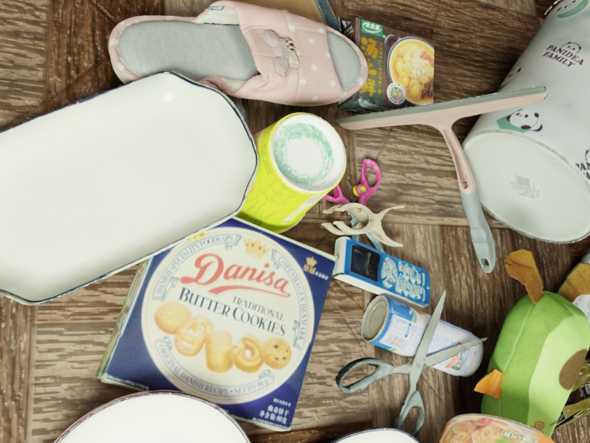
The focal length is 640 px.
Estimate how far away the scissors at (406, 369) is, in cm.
68.0
